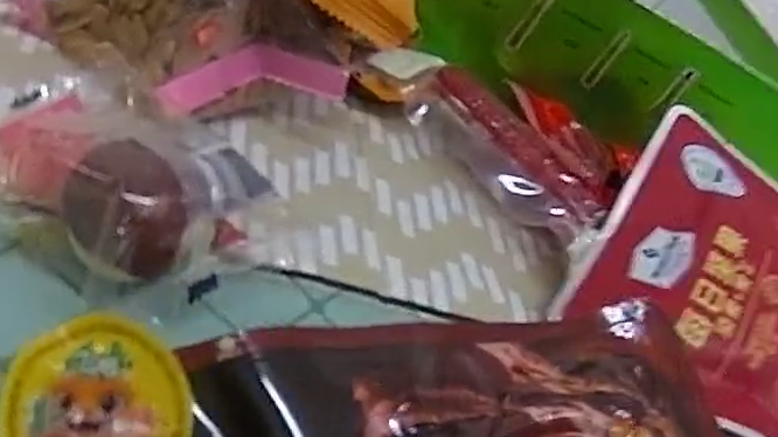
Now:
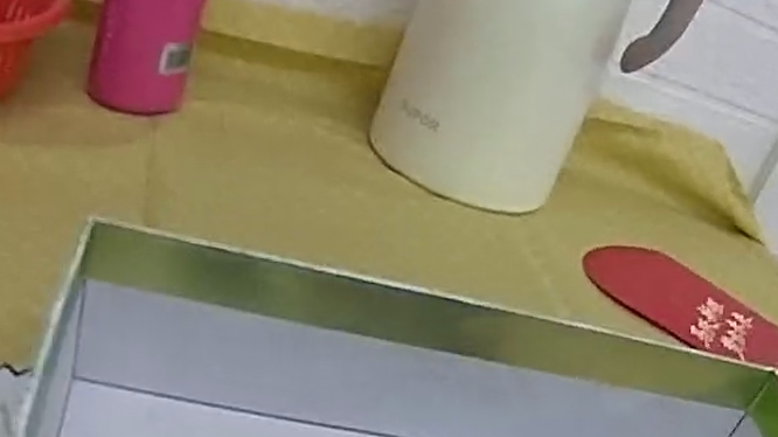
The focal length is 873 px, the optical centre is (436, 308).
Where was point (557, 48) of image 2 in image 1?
out of view
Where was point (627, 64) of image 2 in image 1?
out of view
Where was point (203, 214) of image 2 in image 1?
out of view
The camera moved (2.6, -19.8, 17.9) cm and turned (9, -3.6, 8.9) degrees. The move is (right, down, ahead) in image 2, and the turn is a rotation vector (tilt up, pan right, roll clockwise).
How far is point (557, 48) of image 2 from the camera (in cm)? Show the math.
Match in image 1: out of view, so can't triangulate
Estimated depth ≈ 50.5 cm
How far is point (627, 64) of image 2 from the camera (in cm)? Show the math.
Match in image 1: out of view, so can't triangulate
Estimated depth ≈ 50.2 cm
